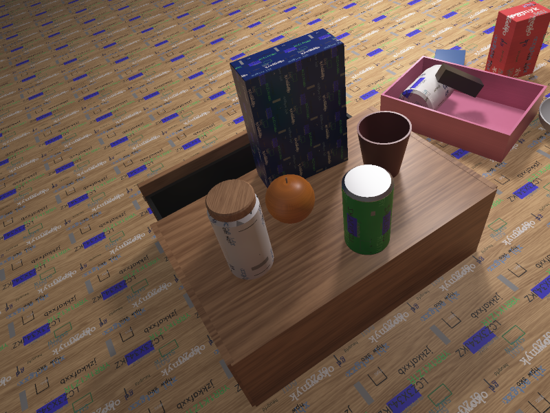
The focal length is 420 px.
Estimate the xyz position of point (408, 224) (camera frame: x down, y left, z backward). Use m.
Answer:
(0.027, -0.200, -0.627)

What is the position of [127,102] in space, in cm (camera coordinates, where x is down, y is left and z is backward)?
(-32.4, 46.2, -130.7)

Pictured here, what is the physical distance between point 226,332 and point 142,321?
290 mm

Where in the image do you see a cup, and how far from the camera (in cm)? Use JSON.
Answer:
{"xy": [383, 133], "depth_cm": 69.7}

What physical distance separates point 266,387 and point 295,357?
65mm

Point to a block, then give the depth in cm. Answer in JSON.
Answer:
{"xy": [458, 80], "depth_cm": 95.6}

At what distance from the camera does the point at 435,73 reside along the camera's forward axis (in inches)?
39.32

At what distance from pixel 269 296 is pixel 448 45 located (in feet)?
3.392

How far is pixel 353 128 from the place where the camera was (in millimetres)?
797

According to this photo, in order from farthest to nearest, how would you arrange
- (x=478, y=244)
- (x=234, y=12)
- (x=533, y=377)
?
(x=234, y=12)
(x=478, y=244)
(x=533, y=377)

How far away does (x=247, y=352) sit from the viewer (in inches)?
20.98

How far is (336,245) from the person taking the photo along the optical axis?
2.042ft

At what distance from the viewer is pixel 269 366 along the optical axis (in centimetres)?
58.4

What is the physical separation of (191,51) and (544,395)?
4.519ft

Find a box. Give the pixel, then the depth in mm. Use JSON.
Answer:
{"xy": [518, 40], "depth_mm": 1004}

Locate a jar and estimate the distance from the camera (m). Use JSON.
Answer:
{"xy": [240, 228], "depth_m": 0.515}

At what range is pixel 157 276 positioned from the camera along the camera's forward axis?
33.12 inches

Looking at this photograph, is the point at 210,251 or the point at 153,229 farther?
the point at 153,229

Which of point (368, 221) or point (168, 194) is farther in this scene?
point (168, 194)

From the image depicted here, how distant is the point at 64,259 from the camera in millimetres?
910

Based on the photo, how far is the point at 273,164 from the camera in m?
0.671
